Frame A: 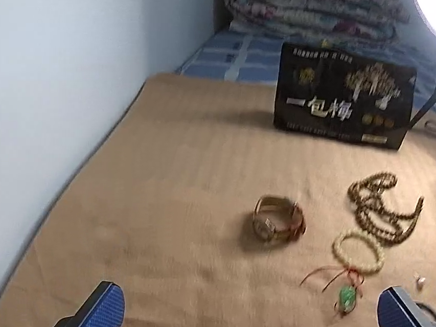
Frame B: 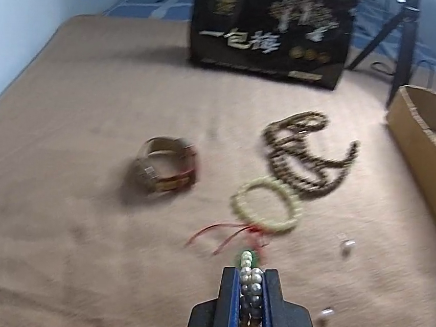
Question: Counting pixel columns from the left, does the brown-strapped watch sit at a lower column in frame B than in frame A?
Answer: Yes.

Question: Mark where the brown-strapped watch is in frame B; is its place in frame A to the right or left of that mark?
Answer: Right.

